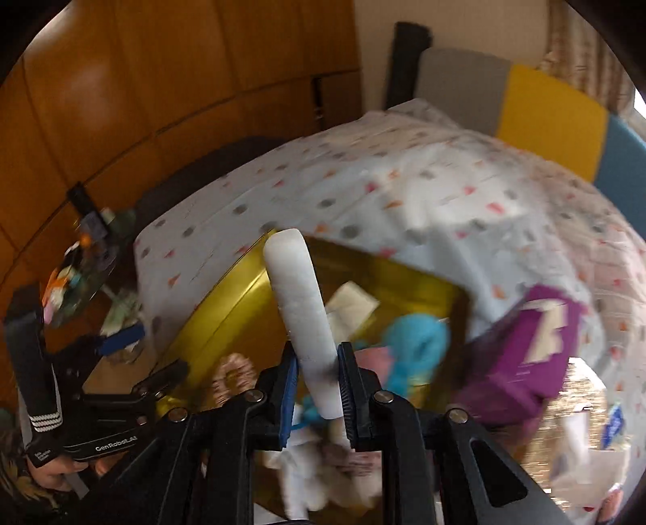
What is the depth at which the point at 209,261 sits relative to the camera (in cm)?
39.4

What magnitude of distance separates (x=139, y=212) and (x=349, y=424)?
825 mm

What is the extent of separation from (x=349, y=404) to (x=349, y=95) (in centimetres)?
150.6

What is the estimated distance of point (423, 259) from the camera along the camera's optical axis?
1.076 ft

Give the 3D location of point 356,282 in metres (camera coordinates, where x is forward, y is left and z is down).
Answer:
(0.320, -0.051, 0.001)

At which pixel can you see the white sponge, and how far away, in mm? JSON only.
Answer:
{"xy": [301, 319], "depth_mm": 99}

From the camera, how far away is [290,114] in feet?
3.251

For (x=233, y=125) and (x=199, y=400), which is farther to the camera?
(x=233, y=125)

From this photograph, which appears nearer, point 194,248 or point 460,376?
point 460,376

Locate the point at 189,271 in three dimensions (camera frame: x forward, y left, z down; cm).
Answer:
(38.5, 21.8, -1.7)

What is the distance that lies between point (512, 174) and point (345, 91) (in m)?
1.059

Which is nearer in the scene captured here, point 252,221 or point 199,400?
point 199,400

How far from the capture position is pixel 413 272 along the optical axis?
0.263 metres

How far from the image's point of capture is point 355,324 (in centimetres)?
25.6

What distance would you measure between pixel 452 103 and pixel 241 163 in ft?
2.580

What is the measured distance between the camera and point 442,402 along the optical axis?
0.180m

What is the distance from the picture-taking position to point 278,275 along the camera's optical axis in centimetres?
9.3

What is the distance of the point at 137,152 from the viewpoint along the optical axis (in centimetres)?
64.0
